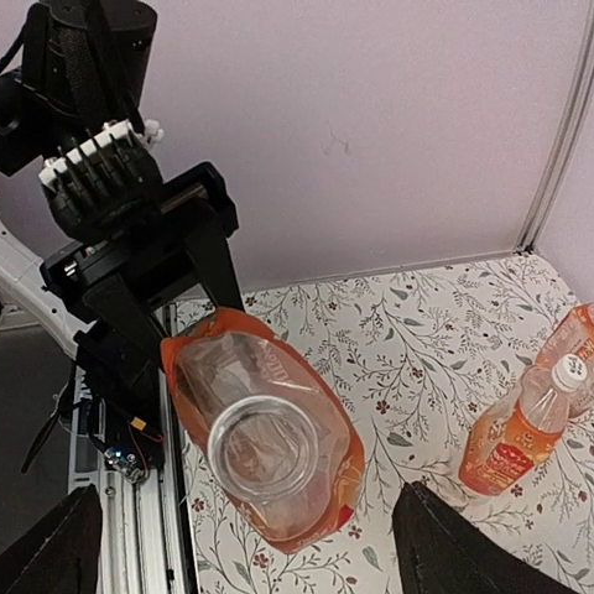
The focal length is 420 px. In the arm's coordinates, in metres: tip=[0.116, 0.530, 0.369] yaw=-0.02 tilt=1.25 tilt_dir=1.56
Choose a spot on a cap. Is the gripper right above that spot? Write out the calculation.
Cap: pixel (568, 374)
Spot straight below the gripper: (247, 510)
Gap right in the image ≈ 0.271 m
Gap up in the image ≈ 0.123 m
Image right, in the arm's axes = (cos(yaw), sin(yaw)) = (cos(-0.02), sin(-0.02)) = (1.000, -0.020)
Image up, in the arm's axes = (-sin(yaw), cos(yaw)) = (0.020, 1.000)
Move = gap right * image right + gap up * image up = 0.271 * (1.000, -0.020) + 0.123 * (0.020, 1.000) = (0.273, 0.118) m
New position = tip + move = (0.116, 0.530) + (0.273, 0.118) = (0.389, 0.648) m
Distance to move = sqrt(0.273^2 + 0.118^2) = 0.297 m
Lined up (within 0.02 m)? 0.297 >= 0.02, so no
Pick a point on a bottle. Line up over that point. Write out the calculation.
Bottle: pixel (516, 433)
Spot straight below the gripper: (247, 510)
Gap right in the image ≈ 0.239 m
Gap up in the image ≈ 0.108 m
Image right, in the arm's axes = (cos(yaw), sin(yaw)) = (cos(-0.02), sin(-0.02)) = (1.000, -0.020)
Image up, in the arm's axes = (-sin(yaw), cos(yaw)) = (0.020, 1.000)
Move = gap right * image right + gap up * image up = 0.239 * (1.000, -0.020) + 0.108 * (0.020, 1.000) = (0.241, 0.103) m
New position = tip + move = (0.116, 0.530) + (0.241, 0.103) = (0.357, 0.633) m
Distance to move = sqrt(0.241^2 + 0.103^2) = 0.262 m
Lined up to begin with (within 0.02 m)? 0.262 >= 0.02, so no
